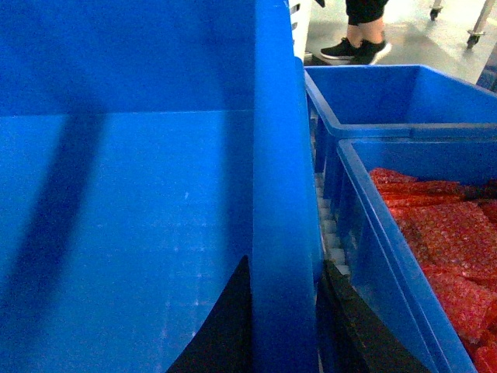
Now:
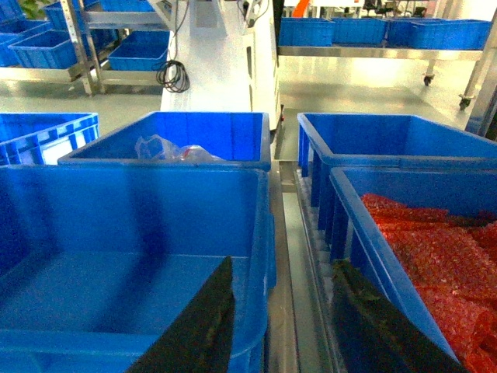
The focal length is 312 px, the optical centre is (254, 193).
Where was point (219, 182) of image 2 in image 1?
hidden
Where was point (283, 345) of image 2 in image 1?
hidden
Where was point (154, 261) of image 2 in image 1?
hidden
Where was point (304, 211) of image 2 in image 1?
hidden
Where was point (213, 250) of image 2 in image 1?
hidden
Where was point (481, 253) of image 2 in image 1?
[491, 230]
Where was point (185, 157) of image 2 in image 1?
hidden
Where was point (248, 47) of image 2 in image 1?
out of view
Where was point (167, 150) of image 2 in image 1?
hidden
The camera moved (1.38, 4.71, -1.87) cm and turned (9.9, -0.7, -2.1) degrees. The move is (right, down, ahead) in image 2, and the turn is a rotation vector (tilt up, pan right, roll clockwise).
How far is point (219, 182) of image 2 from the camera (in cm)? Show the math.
Same point in image 1: hidden, so can't triangulate
Depth by eye ~ 48.4 cm
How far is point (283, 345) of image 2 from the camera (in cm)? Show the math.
Same point in image 1: hidden, so can't triangulate
Depth by eye ~ 39.1 cm
